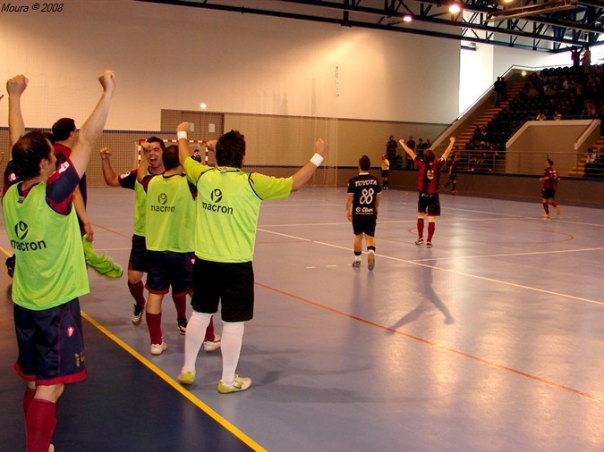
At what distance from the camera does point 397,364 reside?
603 centimetres

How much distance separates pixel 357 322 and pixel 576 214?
1565 centimetres

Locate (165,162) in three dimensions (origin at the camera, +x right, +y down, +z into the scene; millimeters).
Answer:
(-1220, -570, 6269)

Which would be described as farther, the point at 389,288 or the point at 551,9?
the point at 551,9

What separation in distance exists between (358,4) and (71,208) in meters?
28.5

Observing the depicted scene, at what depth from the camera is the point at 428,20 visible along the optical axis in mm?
30173

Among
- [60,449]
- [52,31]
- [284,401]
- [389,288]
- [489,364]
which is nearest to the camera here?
[60,449]

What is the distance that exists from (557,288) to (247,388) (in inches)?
227

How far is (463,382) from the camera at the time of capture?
5.59 metres

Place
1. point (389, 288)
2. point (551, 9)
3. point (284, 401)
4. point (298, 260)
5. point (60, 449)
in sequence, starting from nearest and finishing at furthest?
point (60, 449) < point (284, 401) < point (389, 288) < point (298, 260) < point (551, 9)

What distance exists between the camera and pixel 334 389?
5410 millimetres

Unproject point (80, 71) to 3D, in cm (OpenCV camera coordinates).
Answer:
(-865, -605, 2761)

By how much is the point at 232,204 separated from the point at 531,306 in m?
4.87

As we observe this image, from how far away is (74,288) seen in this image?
3859 millimetres

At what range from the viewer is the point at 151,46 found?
28.8 m

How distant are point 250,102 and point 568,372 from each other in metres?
26.6

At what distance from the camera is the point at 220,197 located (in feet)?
16.5

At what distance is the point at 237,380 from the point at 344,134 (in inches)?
1158

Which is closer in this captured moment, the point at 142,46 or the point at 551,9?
the point at 551,9

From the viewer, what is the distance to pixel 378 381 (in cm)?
558

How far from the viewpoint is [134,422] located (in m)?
4.67

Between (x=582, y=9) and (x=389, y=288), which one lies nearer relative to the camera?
(x=389, y=288)

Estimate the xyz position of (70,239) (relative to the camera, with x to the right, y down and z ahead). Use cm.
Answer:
(-127, 8, 385)
